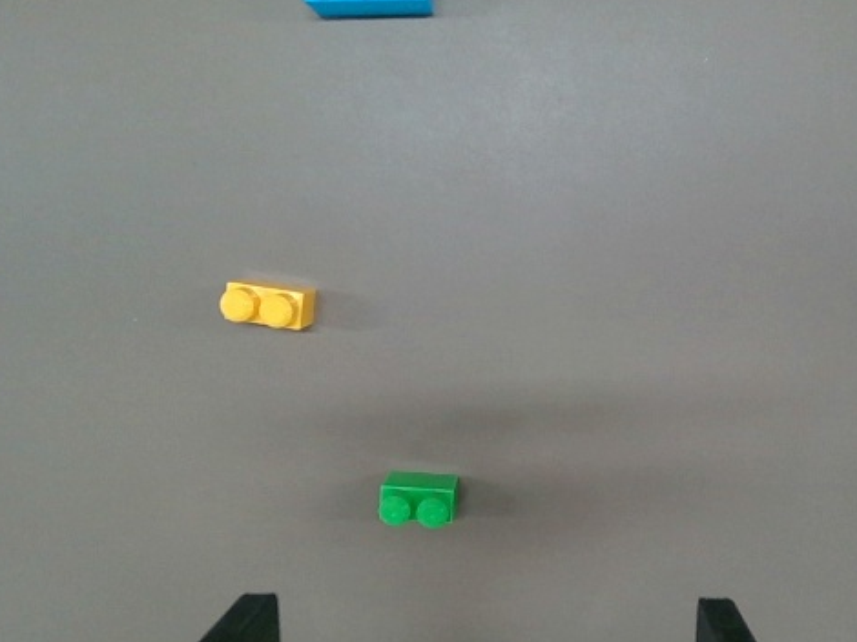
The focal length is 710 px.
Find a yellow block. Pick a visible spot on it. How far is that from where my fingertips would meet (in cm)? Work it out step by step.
Where the fingertips would meet: pixel (491, 612), depth: about 16.4 cm
Yellow block: pixel (268, 305), depth: about 56.6 cm
Forward = object depth - fingertip depth = 56.6 - 16.4 = 40.2 cm
Right of the fingertips: about -20.4 cm
Down from the fingertips: about -9.4 cm
Distance = sqrt(forward^2 + right^2 + down^2) = sqrt(40.2^2 + (-20.4)^2 + (-9.4)^2) = 46.0 cm
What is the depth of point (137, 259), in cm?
60.4
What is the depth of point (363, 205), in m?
0.600
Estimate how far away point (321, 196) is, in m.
0.598
